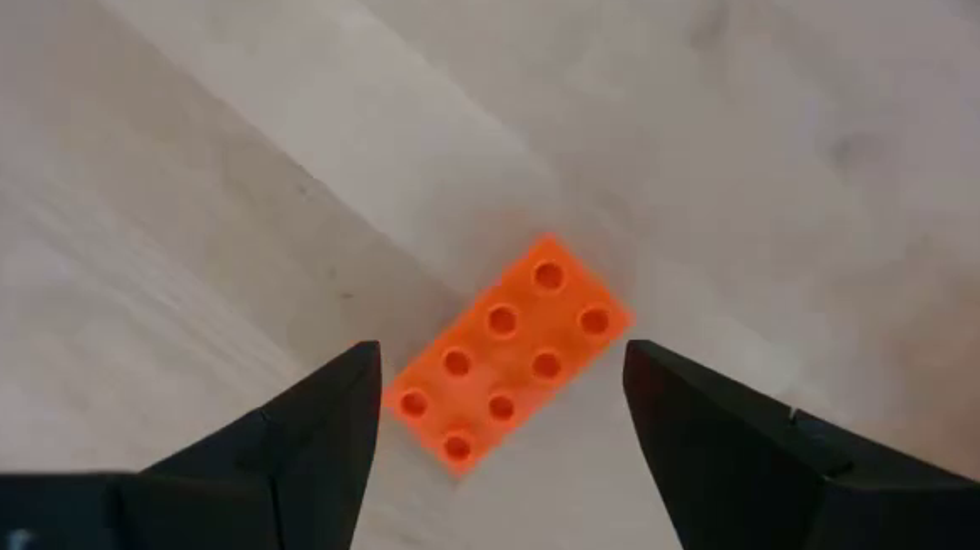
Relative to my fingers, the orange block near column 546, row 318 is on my right.
